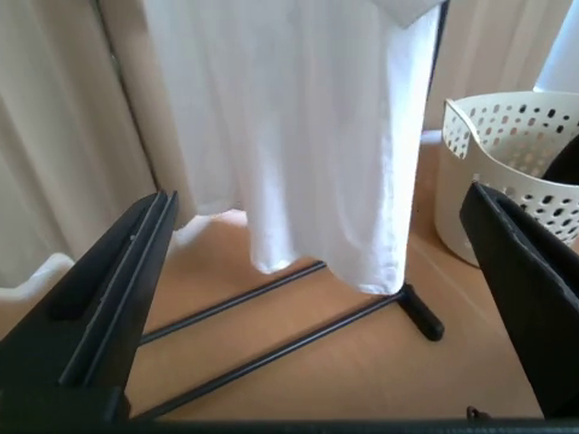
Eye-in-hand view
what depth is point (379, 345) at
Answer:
about 88.1cm
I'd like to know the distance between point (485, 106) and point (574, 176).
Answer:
about 28.3cm
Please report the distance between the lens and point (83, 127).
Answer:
about 84.8cm
